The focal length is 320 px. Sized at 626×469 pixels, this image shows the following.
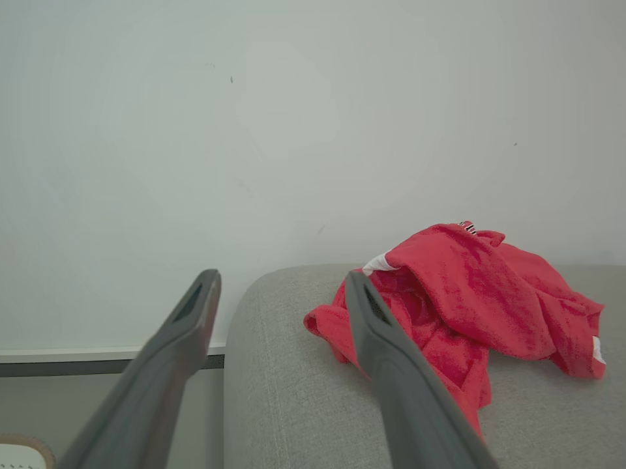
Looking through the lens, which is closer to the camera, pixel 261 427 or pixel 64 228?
pixel 261 427

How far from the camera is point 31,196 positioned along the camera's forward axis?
0.476m

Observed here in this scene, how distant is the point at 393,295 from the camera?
1.008 feet

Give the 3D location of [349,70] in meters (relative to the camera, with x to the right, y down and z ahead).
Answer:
(0.056, -0.263, 0.533)

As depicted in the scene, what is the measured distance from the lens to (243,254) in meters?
0.608

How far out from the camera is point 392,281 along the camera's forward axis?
315 millimetres

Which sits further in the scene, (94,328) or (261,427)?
(94,328)

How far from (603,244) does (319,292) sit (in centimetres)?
85.0

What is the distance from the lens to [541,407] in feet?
0.847

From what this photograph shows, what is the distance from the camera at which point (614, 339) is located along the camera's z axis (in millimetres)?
355

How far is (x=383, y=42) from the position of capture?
20.84 inches

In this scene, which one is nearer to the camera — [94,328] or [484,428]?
[484,428]

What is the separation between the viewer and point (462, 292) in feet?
0.927

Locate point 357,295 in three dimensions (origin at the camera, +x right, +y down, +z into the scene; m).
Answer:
(0.013, 0.018, 0.094)

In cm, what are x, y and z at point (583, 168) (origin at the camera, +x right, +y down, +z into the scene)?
(58.1, -14.2, 72.0)

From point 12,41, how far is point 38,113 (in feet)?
0.311

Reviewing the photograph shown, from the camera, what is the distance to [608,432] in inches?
9.45

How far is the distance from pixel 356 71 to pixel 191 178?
0.322 meters

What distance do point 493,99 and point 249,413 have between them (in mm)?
654

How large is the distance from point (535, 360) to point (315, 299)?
0.767ft

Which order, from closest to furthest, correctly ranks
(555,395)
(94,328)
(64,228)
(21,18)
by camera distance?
(555,395) < (21,18) < (64,228) < (94,328)

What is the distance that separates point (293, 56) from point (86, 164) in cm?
36.8

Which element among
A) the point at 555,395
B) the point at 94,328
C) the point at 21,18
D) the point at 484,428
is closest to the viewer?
the point at 484,428
